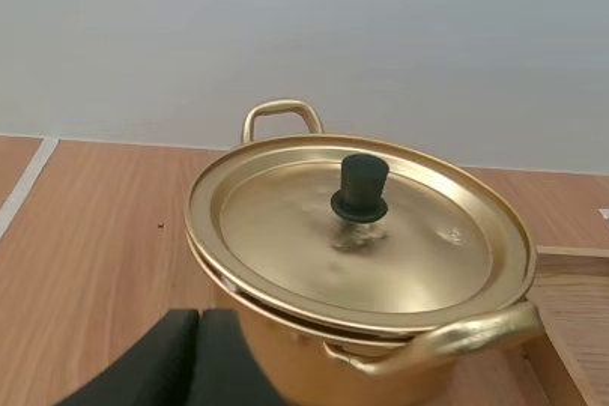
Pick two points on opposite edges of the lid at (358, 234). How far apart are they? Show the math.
Physical size ≈ 16.5 cm
Edges: (189, 200), (532, 269)
Apparent size = √((532 − 189)² + (269 − 200)²) = 350 px
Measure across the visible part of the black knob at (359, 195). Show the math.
Physical size ≈ 3.2 cm
Edges: (358, 221), (361, 154)
Apparent size = √((361 − 358)² + (221 − 154)²) = 67 px
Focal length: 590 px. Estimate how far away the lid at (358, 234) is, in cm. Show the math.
Depth = focal length × physical size / apparent size = 590 × 16.5 / 350 = 27.8 cm
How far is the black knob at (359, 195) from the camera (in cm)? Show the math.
Depth = focal length × physical size / apparent size = 590 × 3.2 / 67 = 28.2 cm
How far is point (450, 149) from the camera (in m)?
0.50
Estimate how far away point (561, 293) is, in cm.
35.3
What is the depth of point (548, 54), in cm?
45.7
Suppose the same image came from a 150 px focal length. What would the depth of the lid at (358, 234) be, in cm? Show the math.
Depth = focal length × physical size / apparent size = 150 × 16.5 / 350 = 7.1 cm
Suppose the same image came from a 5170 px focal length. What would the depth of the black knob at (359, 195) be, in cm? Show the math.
Depth = focal length × physical size / apparent size = 5170 × 3.2 / 67 = 246.9 cm
